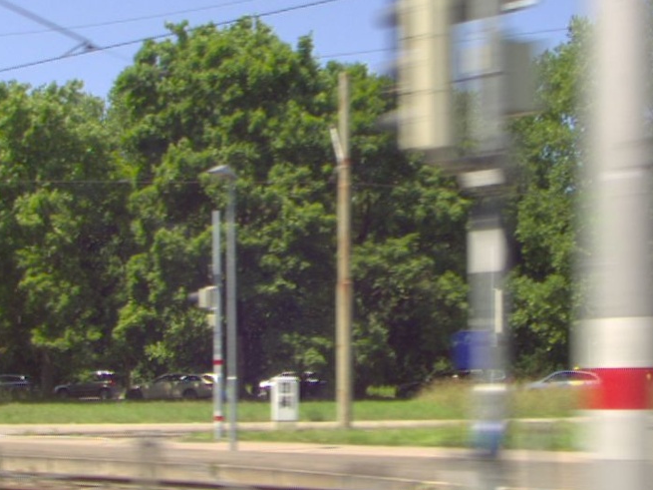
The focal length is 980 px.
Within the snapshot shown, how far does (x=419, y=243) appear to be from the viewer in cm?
4348

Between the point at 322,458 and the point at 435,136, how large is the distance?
10.0 metres

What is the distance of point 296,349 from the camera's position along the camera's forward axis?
38828mm

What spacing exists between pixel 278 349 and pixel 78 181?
12025 mm

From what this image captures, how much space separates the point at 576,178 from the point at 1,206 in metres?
35.1

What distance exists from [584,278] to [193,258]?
29.7 meters

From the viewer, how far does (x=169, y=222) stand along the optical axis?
42.7m

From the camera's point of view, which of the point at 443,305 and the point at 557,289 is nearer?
the point at 443,305

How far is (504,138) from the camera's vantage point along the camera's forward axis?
17.1ft

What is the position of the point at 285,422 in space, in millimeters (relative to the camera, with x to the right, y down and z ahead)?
(-859, 3542, 20104)

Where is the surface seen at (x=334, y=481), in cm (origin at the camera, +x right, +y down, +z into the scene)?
(11, 294, 1246)

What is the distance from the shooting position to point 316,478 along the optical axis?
41.5 ft

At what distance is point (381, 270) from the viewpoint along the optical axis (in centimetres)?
3835

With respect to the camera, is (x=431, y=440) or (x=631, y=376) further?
(x=431, y=440)

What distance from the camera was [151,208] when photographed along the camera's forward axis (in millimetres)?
39930

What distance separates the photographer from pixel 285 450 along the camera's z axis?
16.2 m

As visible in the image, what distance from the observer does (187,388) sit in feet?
162

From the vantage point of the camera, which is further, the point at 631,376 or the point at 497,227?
the point at 497,227

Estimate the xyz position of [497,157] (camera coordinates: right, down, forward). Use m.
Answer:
(0.85, -0.41, 5.07)

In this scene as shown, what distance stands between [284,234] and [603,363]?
115 feet

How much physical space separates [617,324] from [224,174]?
504 inches

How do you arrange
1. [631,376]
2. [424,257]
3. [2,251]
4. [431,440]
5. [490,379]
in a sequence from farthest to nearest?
[2,251] → [424,257] → [431,440] → [490,379] → [631,376]

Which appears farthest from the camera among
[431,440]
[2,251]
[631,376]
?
[2,251]
